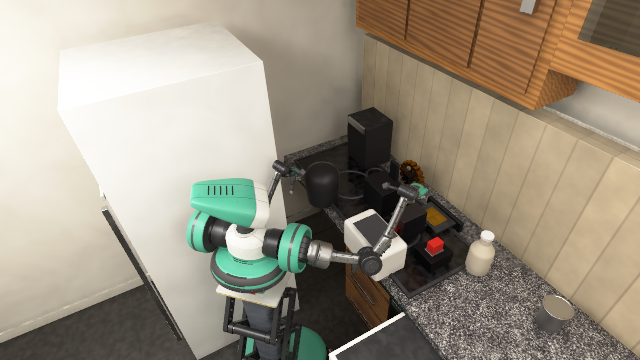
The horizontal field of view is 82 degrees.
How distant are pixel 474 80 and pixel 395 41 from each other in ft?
1.88

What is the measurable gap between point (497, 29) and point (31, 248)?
9.400ft

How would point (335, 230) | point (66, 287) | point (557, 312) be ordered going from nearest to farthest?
point (557, 312) → point (66, 287) → point (335, 230)

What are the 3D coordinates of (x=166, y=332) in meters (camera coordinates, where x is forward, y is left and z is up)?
(2.596, 1.078, -1.071)

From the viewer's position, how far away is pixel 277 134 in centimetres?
276.7

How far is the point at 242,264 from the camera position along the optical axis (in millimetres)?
1497

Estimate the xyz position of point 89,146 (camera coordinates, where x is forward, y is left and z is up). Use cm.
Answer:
(137.0, 85.4, 12.4)

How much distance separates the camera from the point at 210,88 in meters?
1.47

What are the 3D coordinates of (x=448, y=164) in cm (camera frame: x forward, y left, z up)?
(207.9, -72.3, 8.7)

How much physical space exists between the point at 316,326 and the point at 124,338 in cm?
134.0

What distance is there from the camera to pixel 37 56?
71.69 inches

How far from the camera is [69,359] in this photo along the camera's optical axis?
2.48 meters

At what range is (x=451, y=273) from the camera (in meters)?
1.78

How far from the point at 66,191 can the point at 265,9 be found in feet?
5.37

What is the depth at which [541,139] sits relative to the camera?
1518 mm

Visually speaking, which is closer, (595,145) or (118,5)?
(595,145)

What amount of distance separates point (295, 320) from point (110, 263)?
140.6 cm

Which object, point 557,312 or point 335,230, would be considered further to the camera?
point 335,230

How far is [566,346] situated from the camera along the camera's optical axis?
150.8cm

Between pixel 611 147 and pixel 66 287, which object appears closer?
pixel 611 147

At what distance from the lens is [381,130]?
2304 mm

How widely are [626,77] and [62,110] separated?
5.978ft

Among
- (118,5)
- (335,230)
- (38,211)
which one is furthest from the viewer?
(335,230)
